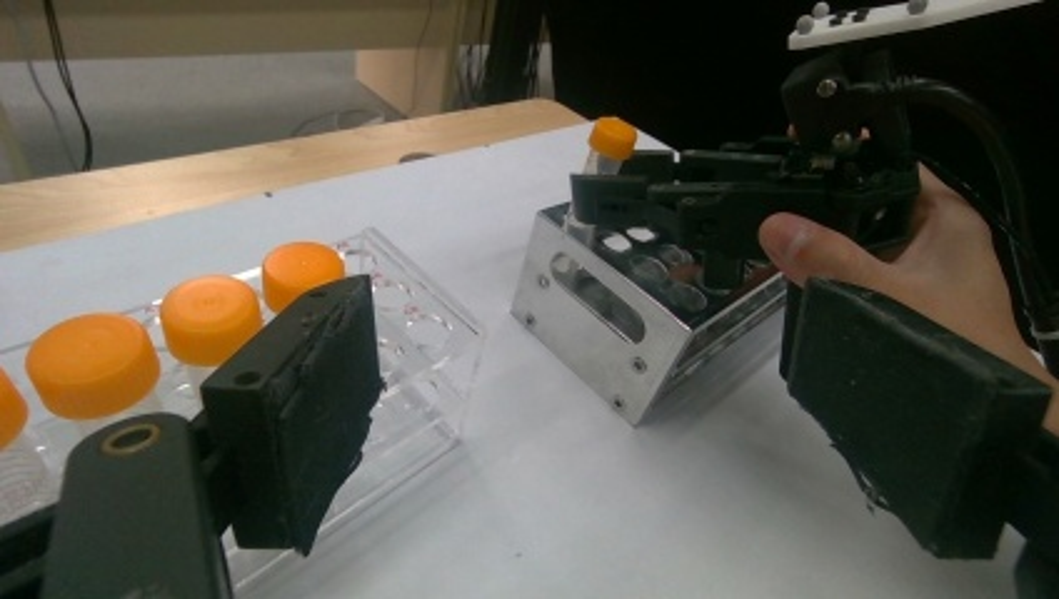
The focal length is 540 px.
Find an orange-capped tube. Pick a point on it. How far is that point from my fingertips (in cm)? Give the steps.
Where the fingertips would meet: pixel (577, 309), depth ≈ 11.2 cm
Orange-capped tube: pixel (303, 265), depth ≈ 14.3 cm
Forward = object depth - fingertip depth = 14.3 - 11.2 = 3.1 cm
Right of the fingertips ≈ -7.0 cm
Down from the fingertips ≈ -1.1 cm
Total distance = √(forward² + right² + down²) = √(3.1² + (-7.0)² + (-1.1)²) = 7.7 cm
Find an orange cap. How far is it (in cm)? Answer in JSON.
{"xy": [93, 368], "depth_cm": 10.8}
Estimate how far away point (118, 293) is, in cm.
27.6
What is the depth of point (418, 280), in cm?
22.5
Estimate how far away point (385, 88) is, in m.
2.096
